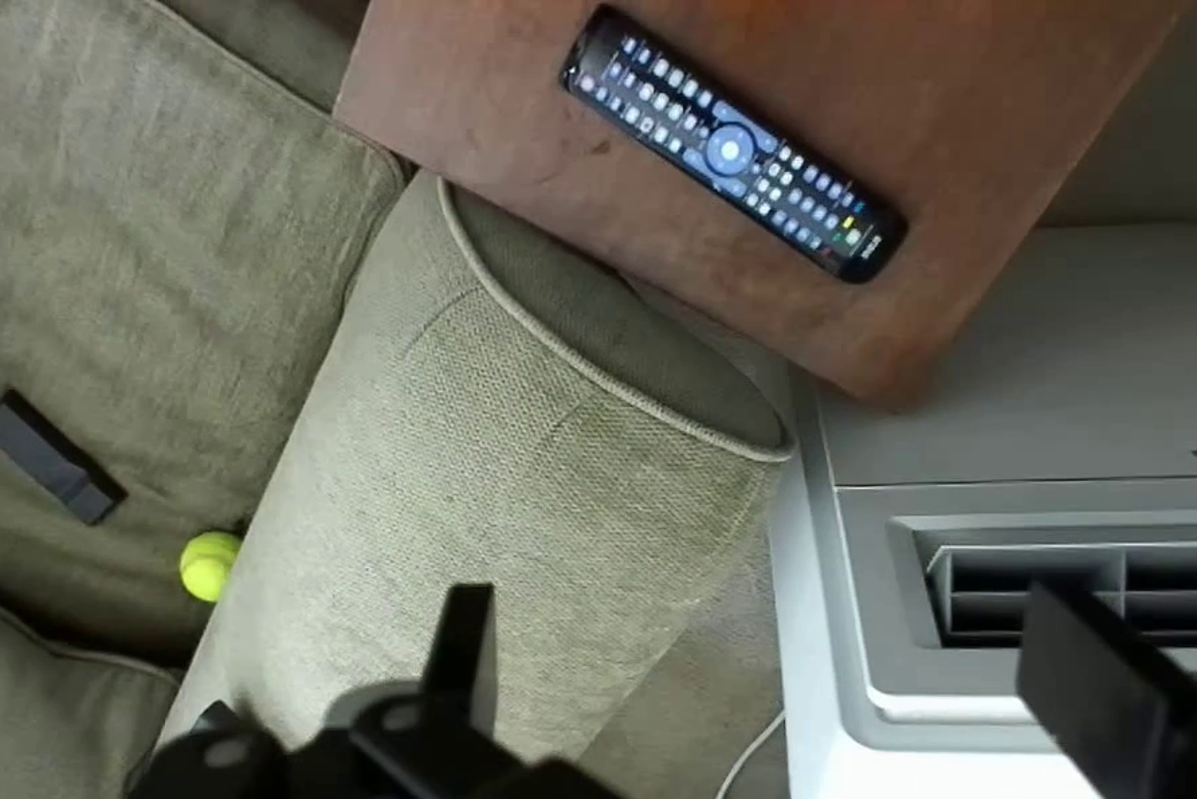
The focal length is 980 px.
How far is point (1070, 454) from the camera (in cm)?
58.2
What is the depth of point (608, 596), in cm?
57.4
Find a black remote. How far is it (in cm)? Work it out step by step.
Pixel: (659, 98)
Opposite edges: (707, 185), (757, 114)
Size in the image = √((757 - 707)² + (185 - 114)²) = 87 px
Real size ≈ 4.7 cm
Distance from the camera = focal length · real size / size in the image = 980 · 4.7 / 87 = 52.9 cm
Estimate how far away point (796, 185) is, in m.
0.568
